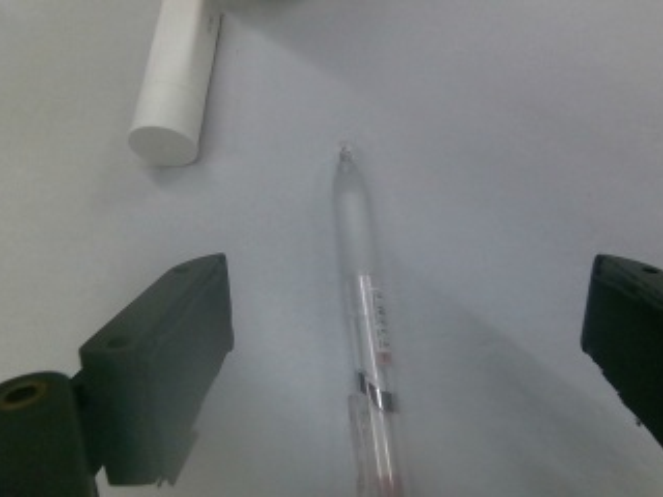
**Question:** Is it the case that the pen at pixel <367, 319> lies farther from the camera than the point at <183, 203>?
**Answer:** no

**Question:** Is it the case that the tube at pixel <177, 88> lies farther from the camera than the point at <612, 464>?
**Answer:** yes

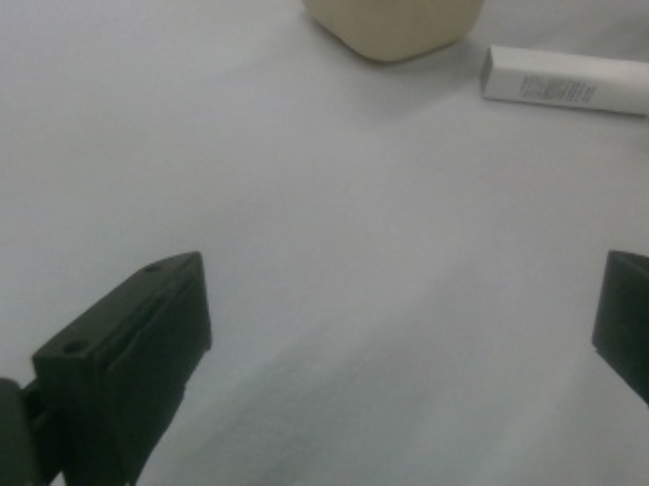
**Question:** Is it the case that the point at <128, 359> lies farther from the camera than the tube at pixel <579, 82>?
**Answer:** no

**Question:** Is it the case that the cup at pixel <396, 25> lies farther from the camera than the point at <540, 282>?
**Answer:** yes

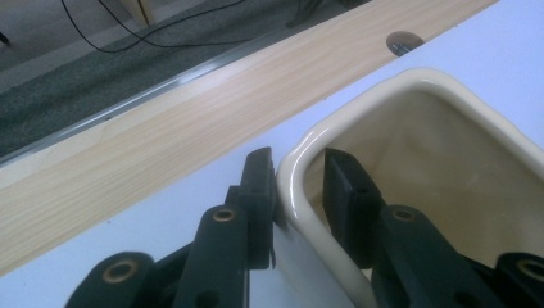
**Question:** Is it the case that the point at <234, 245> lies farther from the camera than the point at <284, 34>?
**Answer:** no

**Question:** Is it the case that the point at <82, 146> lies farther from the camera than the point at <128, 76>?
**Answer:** no

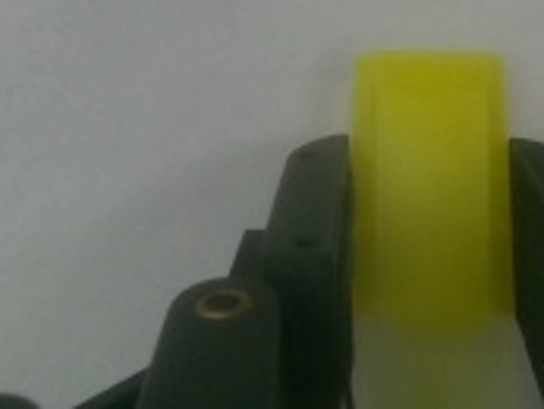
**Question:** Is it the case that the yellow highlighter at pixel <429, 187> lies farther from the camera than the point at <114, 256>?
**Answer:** no

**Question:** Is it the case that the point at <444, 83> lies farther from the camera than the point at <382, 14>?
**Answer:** no

